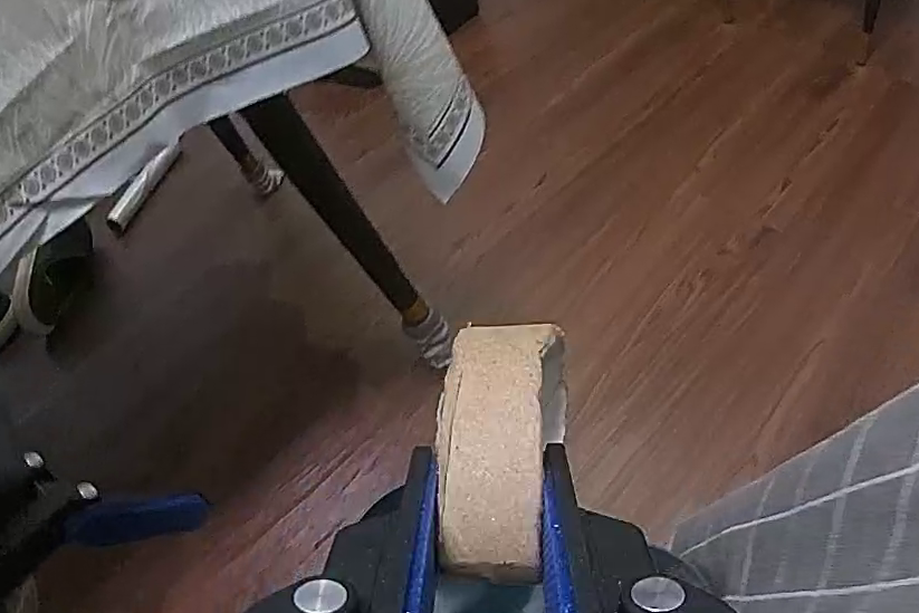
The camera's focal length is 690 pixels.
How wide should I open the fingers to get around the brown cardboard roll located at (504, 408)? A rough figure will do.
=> ~2 cm
